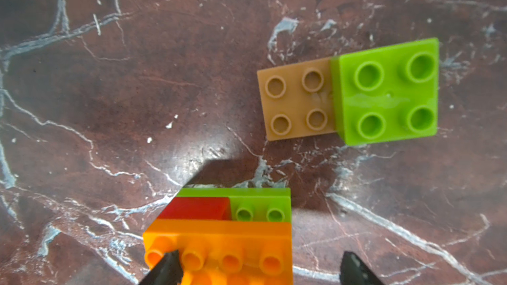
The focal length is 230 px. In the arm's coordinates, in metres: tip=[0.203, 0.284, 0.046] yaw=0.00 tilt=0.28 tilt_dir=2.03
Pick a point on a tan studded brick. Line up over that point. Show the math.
Tan studded brick: pixel (294, 98)
Going straight down, the gripper lands at: (260, 263)
Gap right in the image ≈ 0.012 m
Gap up in the image ≈ 0.062 m
Image right, in the arm's axes = (cos(yaw), sin(yaw)) = (cos(0.00), sin(0.00)) = (1.000, 0.000)
Image up, in the arm's axes = (-sin(yaw), cos(yaw)) = (0.000, 1.000)
Move = gap right × image right + gap up × image up = 0.012 × (1.000, 0.000) + 0.062 × (0.000, 1.000) = (0.012, 0.062) m
New position = tip + move = (0.203, 0.284) + (0.012, 0.062) = (0.215, 0.346) m
Length of the move = √(0.012² + 0.062²) = 0.063 m
Lined up before the move (within 0.02 m)? 0.063 ≥ 0.02, so no
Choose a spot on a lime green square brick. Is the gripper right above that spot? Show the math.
Lime green square brick: pixel (389, 92)
Going straight down, the gripper lands at: (260, 263)
Gap right in the image ≈ 0.045 m
Gap up in the image ≈ 0.066 m
Image right, in the arm's axes = (cos(yaw), sin(yaw)) = (cos(0.00), sin(0.00)) = (1.000, 0.000)
Image up, in the arm's axes = (-sin(yaw), cos(yaw)) = (0.000, 1.000)
Move = gap right × image right + gap up × image up = 0.045 × (1.000, 0.000) + 0.066 × (0.000, 1.000) = (0.045, 0.066) m
New position = tip + move = (0.203, 0.284) + (0.045, 0.066) = (0.248, 0.350) m
Length of the move = √(0.045² + 0.066²) = 0.080 m
Lined up (within 0.02 m)? 0.080 ≥ 0.02, so no
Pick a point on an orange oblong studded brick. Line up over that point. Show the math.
Orange oblong studded brick: pixel (221, 250)
Going straight down, the gripper lands at: (260, 263)
Gap right in the image ≈ -0.016 m
Gap up in the image ≈ 0.005 m
Image right, in the arm's axes = (cos(yaw), sin(yaw)) = (cos(0.00), sin(0.00)) = (1.000, 0.000)
Image up, in the arm's axes = (-sin(yaw), cos(yaw)) = (0.000, 1.000)
Move = gap right × image right + gap up × image up = -0.016 × (1.000, 0.000) + 0.005 × (0.000, 1.000) = (-0.016, 0.005) m
New position = tip + move = (0.203, 0.284) + (-0.016, 0.005) = (0.187, 0.289) m
Length of the move = √((-0.016)² + 0.005²) = 0.017 m
Lined up before the move (within 0.02 m)? 0.017 < 0.02, so yes
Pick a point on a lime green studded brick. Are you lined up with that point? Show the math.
Lime green studded brick: pixel (259, 211)
Going straight down, the gripper lands at: (260, 263)
Gap right in the image ≈ -0.004 m
Gap up in the image ≈ 0.008 m
Image right, in the arm's axes = (cos(yaw), sin(yaw)) = (cos(0.00), sin(0.00)) = (1.000, 0.000)
Image up, in the arm's axes = (-sin(yaw), cos(yaw)) = (0.000, 1.000)
Move = gap right × image right + gap up × image up = -0.004 × (1.000, 0.000) + 0.008 × (0.000, 1.000) = (-0.004, 0.008) m
New position = tip + move = (0.203, 0.284) + (-0.004, 0.008) = (0.199, 0.292) m
Length of the move = √((-0.004)² + 0.008²) = 0.009 m
Lined up (within 0.02 m)? 0.009 < 0.02, so yes
